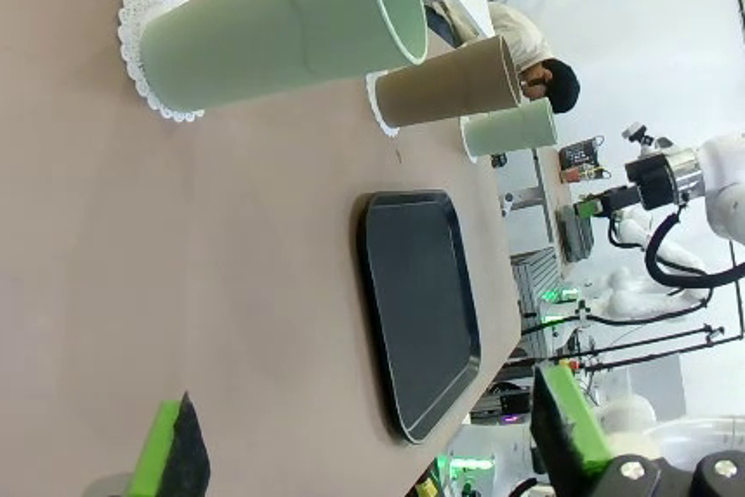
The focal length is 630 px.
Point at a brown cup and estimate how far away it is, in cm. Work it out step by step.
Position in the image: (450, 86)
Edges: (379, 107), (514, 69)
Apparent span = √((514 - 379)² + (107 - 69)²) = 140 px
Actual span ≈ 16.4 cm
Distance from the camera = focal length × actual span / apparent span = 630 × 16.4 / 140 = 73.8 cm
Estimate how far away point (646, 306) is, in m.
2.38
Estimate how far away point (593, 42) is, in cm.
353.2
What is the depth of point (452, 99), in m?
0.70
